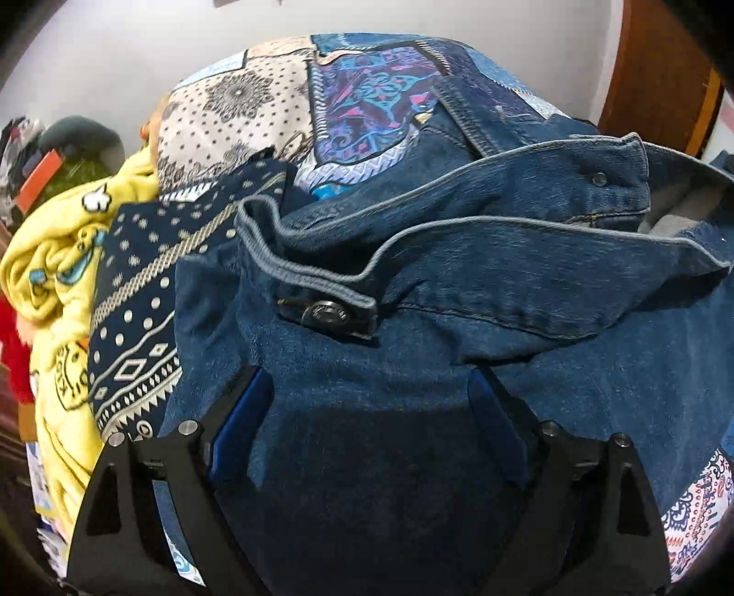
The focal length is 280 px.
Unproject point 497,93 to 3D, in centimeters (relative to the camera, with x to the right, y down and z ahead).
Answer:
(20.9, -32.2, 32.2)

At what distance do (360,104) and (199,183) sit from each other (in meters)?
0.216

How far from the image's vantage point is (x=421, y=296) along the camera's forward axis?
0.383ft

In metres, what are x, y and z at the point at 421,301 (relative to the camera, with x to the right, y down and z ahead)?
(0.024, 0.002, 0.117)

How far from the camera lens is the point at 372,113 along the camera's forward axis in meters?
0.273

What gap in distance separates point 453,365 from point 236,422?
8.4 centimetres

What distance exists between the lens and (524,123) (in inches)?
6.38

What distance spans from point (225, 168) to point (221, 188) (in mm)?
63

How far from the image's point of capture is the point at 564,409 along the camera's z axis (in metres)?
0.083

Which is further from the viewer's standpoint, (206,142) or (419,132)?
(206,142)

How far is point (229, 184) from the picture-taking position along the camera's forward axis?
242 millimetres

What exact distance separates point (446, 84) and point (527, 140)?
0.067 m

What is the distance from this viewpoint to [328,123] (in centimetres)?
29.8

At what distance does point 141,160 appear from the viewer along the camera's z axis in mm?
253

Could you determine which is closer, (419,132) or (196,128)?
(419,132)

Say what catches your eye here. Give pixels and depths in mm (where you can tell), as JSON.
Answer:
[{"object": "yellow printed garment", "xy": [55, 266]}, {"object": "jacket", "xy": [459, 284]}, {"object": "metal button", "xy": [327, 314]}, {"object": "navy patterned cloth", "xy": [152, 294], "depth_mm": 158}]

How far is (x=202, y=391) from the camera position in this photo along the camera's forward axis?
106mm

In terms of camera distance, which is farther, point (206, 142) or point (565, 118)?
point (206, 142)
